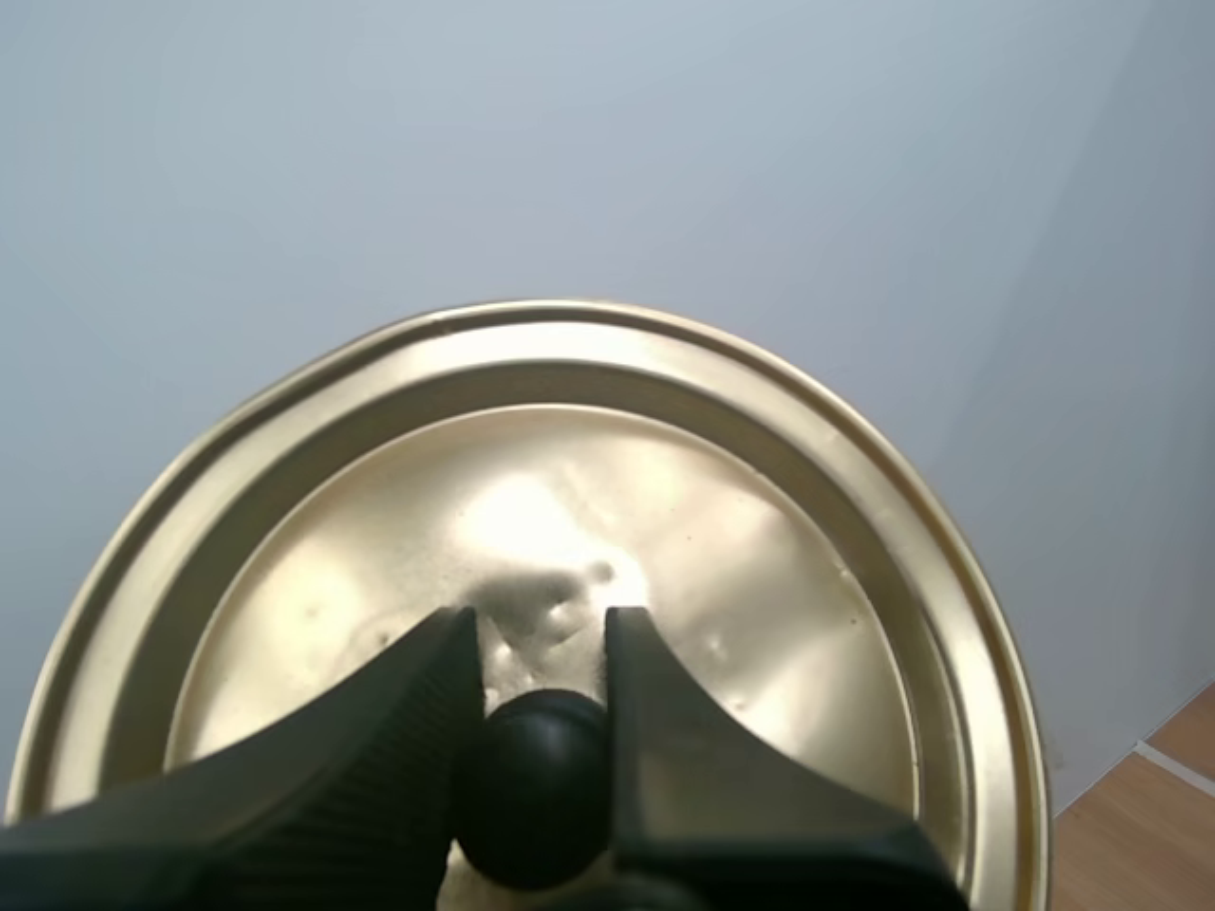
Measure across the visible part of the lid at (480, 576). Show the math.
Physical size ≈ 16.1 cm
Edge pixels: (111, 543), (1005, 625)
Size in the image = √((1005 − 111)² + (625 − 543)²) = 898 px
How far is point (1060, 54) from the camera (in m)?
0.438
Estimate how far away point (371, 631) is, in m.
0.142
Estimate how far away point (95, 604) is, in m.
0.128
